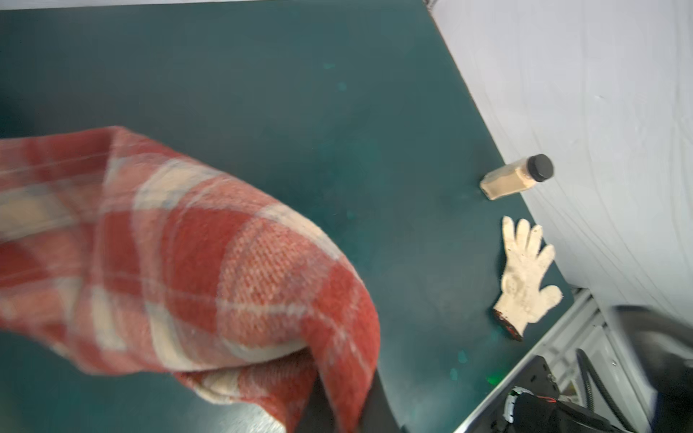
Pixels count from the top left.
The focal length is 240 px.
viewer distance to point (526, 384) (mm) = 412
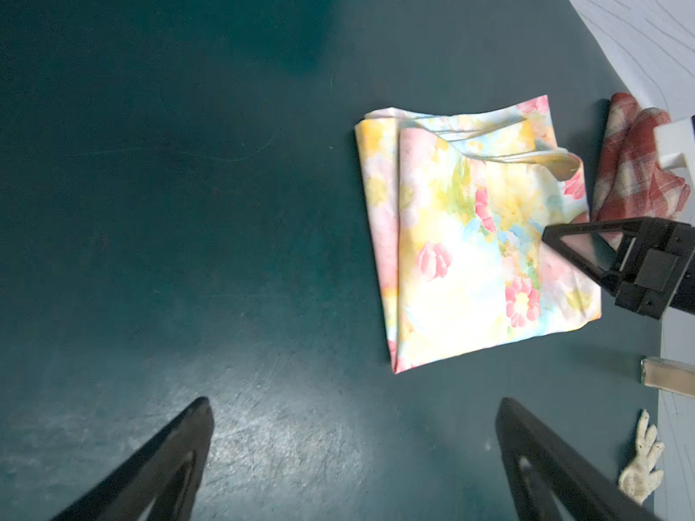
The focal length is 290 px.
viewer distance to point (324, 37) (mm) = 211
